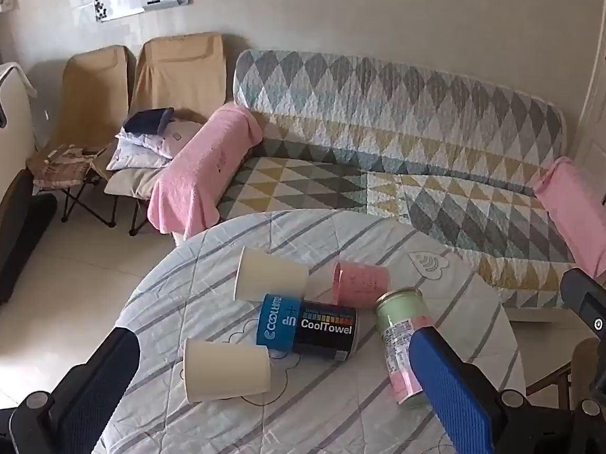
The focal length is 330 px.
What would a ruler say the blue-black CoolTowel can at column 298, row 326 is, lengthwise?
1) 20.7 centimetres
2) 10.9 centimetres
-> 2
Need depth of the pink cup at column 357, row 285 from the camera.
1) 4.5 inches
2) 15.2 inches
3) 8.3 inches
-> 2
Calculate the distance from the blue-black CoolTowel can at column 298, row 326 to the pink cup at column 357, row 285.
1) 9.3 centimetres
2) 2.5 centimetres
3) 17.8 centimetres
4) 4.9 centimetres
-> 1
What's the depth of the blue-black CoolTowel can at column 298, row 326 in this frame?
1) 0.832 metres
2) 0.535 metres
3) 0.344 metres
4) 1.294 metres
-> 3
